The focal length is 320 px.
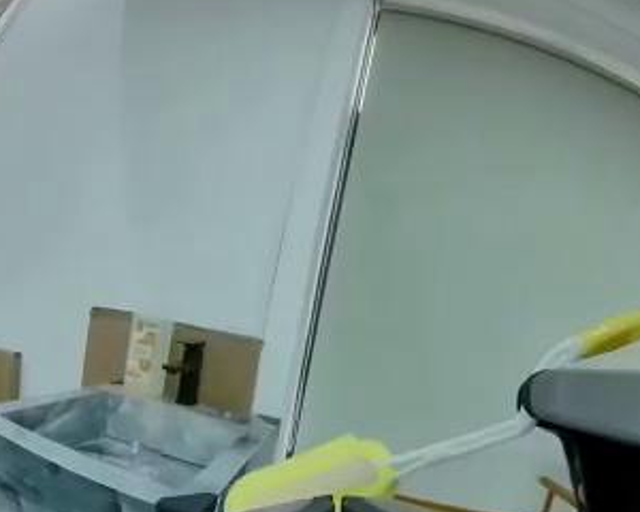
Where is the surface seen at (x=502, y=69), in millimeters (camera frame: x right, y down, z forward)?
(809, -901, 1351)

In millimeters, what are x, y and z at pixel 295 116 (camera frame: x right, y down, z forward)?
(-82, -477, 1109)

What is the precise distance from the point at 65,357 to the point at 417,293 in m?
1.294

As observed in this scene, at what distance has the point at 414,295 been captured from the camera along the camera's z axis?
3.635ft

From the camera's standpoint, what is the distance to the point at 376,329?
108.8 centimetres

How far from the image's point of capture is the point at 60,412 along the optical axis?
55.8cm

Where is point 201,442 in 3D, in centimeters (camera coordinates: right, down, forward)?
(-29.7, 44.0, 66.7)

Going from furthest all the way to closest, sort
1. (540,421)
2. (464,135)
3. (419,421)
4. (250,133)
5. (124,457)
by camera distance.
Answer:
(464,135) → (250,133) → (419,421) → (124,457) → (540,421)

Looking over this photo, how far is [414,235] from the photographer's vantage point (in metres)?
1.167

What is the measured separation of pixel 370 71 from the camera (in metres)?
1.384

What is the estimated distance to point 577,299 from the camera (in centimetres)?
105.0

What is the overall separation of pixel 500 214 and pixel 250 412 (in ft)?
3.696

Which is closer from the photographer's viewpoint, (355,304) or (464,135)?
(355,304)

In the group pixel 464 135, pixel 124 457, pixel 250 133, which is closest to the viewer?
pixel 124 457

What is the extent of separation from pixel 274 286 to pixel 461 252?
26.97 inches

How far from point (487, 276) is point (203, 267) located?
3.200ft

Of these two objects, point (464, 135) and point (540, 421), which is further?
point (464, 135)

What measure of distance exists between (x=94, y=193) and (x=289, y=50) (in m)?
0.889

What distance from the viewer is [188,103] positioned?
3.853 ft

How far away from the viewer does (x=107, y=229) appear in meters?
1.064

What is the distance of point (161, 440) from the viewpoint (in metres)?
0.679

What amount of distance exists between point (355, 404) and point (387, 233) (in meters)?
0.623
